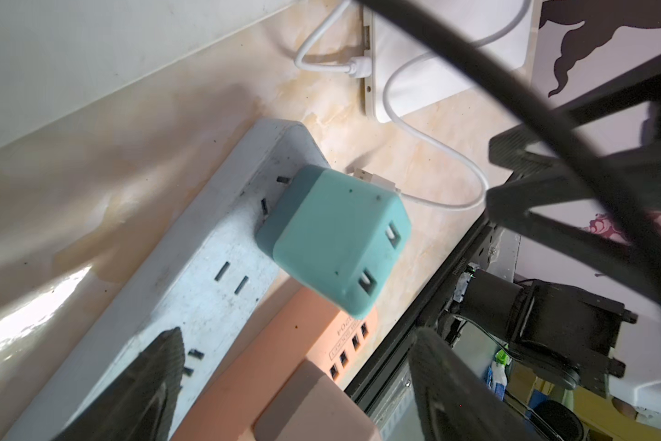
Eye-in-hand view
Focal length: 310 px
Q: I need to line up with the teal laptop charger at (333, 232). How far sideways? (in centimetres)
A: That's 1.4 cm to the right.
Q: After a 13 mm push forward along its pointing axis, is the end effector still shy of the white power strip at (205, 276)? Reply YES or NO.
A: YES
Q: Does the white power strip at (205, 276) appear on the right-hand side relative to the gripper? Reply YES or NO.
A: NO
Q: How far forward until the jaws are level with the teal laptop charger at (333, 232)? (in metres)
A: I'd say 0.027 m.
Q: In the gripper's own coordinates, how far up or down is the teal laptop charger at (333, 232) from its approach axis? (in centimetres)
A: It's 2.2 cm up.
